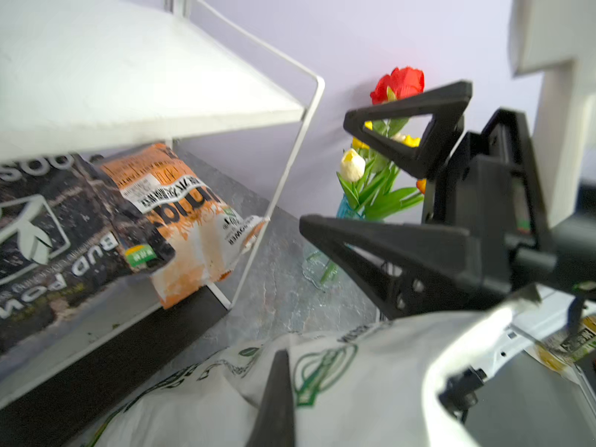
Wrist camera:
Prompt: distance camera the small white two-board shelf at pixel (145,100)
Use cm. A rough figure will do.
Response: 13 cm

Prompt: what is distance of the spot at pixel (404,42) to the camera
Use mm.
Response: 459 mm

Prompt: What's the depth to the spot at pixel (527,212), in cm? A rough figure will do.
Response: 10 cm

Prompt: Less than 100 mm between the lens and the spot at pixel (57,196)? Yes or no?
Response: no

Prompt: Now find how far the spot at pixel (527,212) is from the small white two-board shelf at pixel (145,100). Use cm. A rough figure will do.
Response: 18 cm

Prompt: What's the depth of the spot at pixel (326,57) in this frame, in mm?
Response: 507 mm

